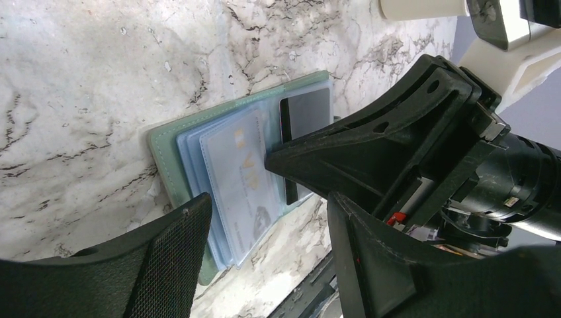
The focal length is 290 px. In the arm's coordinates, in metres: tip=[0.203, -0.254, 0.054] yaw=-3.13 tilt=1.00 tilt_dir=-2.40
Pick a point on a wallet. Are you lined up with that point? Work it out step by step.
Wallet: at (211, 147)
Where the gripper would land if lowered straight down: (225, 183)
Offset right in the picture ≈ -0.008 m
Offset up in the picture ≈ 0.023 m
Picture right, in the arm's axes = (cos(yaw), sin(yaw)) = (cos(-3.13), sin(-3.13)) = (-1.000, -0.012)
Picture up, in the arm's axes = (-sin(yaw), cos(yaw)) = (0.012, -1.000)
Move = offset right · picture right + offset up · picture up = -0.008 · (-1.000, -0.012) + 0.023 · (0.012, -1.000) = (0.008, -0.023) m
Goal = tip + move = (0.203, -0.254) + (0.008, -0.023) = (0.211, -0.277) m
Distance to move = √(0.008² + (-0.023)²) = 0.024 m
Lined up (within 0.02 m)? 0.024 ≥ 0.02, so no
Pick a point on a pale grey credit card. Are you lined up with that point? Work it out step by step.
Pale grey credit card: at (232, 145)
Where the gripper would land if lowered straight down: (225, 183)
Offset right in the picture ≈ 0.007 m
Offset up in the picture ≈ 0.022 m
Picture right, in the arm's axes = (cos(yaw), sin(yaw)) = (cos(-3.13), sin(-3.13)) = (-1.000, -0.012)
Picture up, in the arm's axes = (-sin(yaw), cos(yaw)) = (0.012, -1.000)
Move = offset right · picture right + offset up · picture up = 0.007 · (-1.000, -0.012) + 0.022 · (0.012, -1.000) = (-0.007, -0.022) m
Goal = tip + move = (0.203, -0.254) + (-0.007, -0.022) = (0.196, -0.276) m
Distance to move = √((-0.007)² + (-0.022)²) = 0.023 m
Lined up (within 0.02 m)? 0.023 ≥ 0.02, so no
